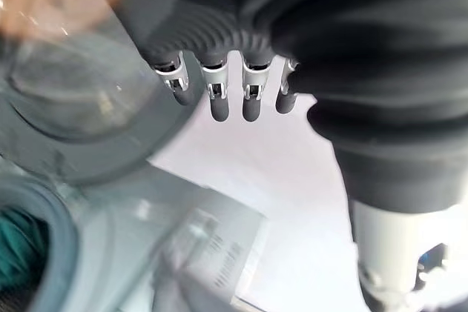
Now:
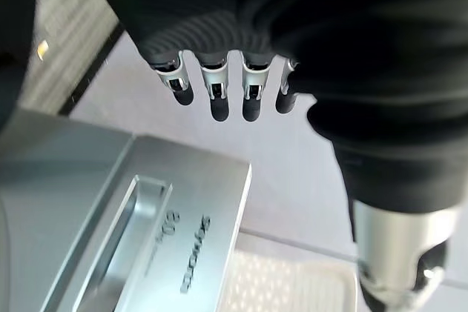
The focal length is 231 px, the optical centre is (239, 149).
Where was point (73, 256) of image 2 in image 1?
[152, 252]
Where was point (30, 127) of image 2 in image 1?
[138, 168]
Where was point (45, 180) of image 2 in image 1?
[143, 201]
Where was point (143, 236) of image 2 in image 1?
[196, 247]
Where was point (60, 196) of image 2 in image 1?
[150, 213]
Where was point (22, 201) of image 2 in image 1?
[127, 211]
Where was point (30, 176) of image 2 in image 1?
[134, 197]
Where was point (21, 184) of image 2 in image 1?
[128, 201]
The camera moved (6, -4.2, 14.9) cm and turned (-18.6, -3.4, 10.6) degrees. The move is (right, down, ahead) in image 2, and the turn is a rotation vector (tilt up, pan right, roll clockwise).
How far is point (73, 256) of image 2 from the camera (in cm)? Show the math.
Same point in image 1: (152, 252)
Lens distortion: small
With the camera's turn undone = (152, 252) rotated by (18.6, 3.4, -10.6) degrees = (186, 181)
Parallax in x = 186 - 73 = 113 px
Pixels from centre = 186 - 239 = -53 px
Depth = (focal length * move right - pixels from centre * move ahead) / parallax = (231 * 6 - (-53) * 14.9) / 113 = (1386 - (-789.7)) / 113 = 2175.7 / 113 = 19.3 cm
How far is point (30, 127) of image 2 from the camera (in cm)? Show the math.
Same point in image 1: (138, 168)
Lens distortion: small
With the camera's turn undone = (138, 168) rotated by (18.6, 3.4, -10.6) degrees = (151, 110)
Parallax in x = 151 - 30 = 121 px
Pixels from centre = 151 - 239 = -88 px
Depth = (focal length * move right - pixels from centre * move ahead) / parallax = (231 * 6 - (-88) * 14.9) / 121 = (1386 - (-1311.2)) / 121 = 2697.2 / 121 = 22.3 cm
